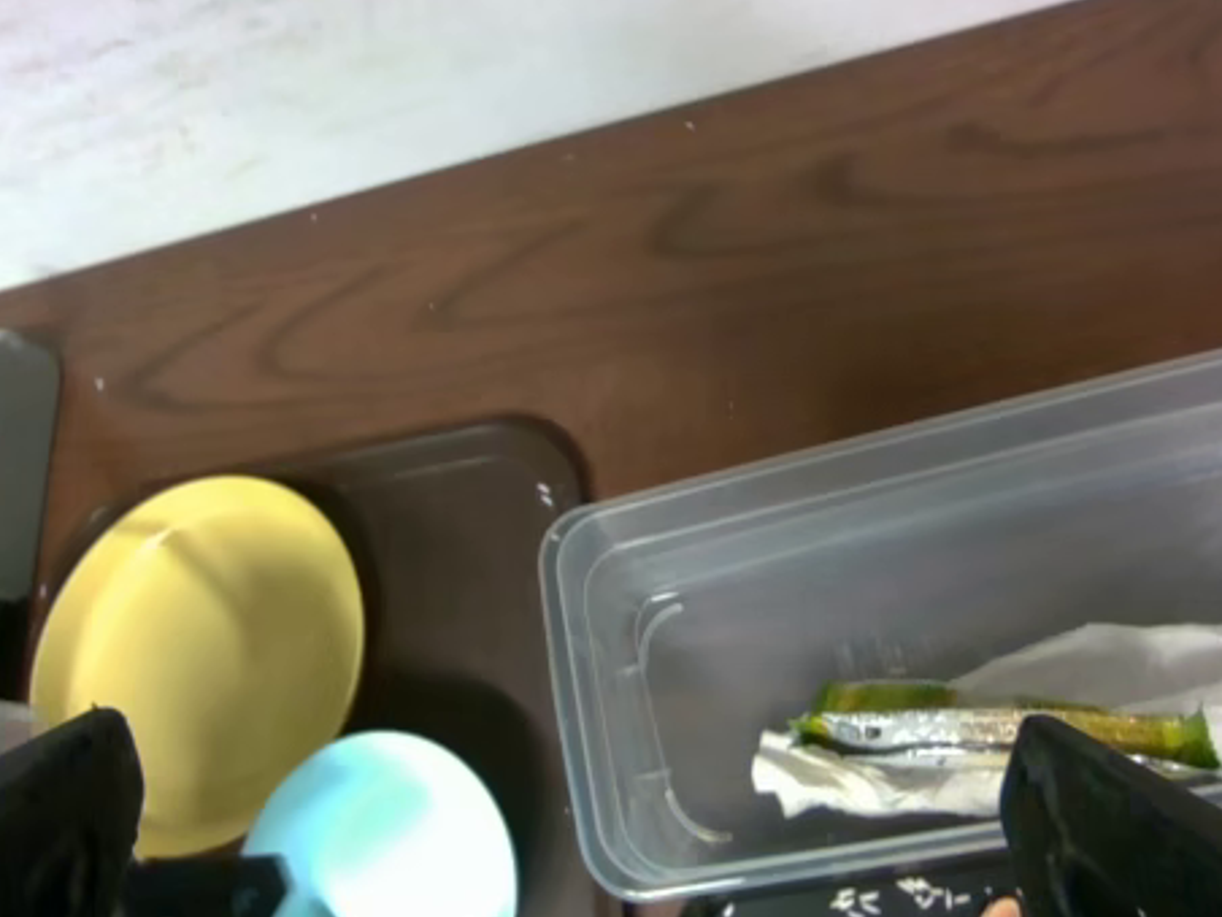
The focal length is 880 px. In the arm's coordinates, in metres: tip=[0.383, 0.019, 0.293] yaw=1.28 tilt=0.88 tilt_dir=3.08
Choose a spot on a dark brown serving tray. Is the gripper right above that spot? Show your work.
Dark brown serving tray: at (439, 501)
Going straight down, the gripper lands at: (749, 844)
Gap right in the picture ≈ -0.144 m
Gap up in the picture ≈ 0.163 m
Picture right, in the arm's axes = (cos(yaw), sin(yaw)) = (cos(1.28), sin(1.28)) = (0.287, 0.958)
Picture up, in the arm's axes = (-sin(yaw), cos(yaw)) = (-0.958, 0.287)
Move = gap right × picture right + gap up × picture up = -0.144 × (0.287, 0.958) + 0.163 × (-0.958, 0.287) = (-0.197, -0.091) m
New position = tip + move = (0.383, 0.019) + (-0.197, -0.091) = (0.186, -0.072) m
Distance to move = √((-0.197)² + (-0.091)²) = 0.217 m
Lined up (within 0.02 m)? 0.217 ≥ 0.02, so no
